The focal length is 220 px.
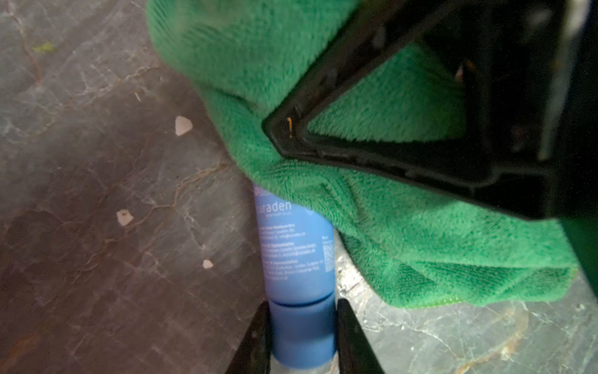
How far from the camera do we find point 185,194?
0.109 metres

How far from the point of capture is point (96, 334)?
10.6 cm

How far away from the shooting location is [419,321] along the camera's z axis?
113 millimetres

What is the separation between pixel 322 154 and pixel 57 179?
0.124m

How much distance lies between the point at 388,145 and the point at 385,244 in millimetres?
38

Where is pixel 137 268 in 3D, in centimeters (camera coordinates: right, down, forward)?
(-7.6, 3.6, 10.7)

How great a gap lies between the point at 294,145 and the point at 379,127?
0.029 meters

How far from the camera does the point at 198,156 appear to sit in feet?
0.360

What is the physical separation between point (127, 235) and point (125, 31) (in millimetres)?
92

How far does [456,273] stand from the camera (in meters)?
0.095

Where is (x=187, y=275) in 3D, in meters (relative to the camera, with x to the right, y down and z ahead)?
(-0.053, 0.040, 0.108)

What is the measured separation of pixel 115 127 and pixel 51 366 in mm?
107

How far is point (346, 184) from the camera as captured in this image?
3.29 inches

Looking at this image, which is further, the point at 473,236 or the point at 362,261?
the point at 362,261

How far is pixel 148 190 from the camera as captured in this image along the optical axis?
10.8 cm

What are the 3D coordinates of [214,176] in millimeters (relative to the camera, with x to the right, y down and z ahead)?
(-41, -5, 110)

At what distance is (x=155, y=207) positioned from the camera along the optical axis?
0.108m

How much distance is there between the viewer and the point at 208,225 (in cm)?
10.9

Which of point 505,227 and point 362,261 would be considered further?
point 362,261

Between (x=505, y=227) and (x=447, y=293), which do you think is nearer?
(x=505, y=227)

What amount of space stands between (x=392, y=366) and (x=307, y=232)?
3.40 inches
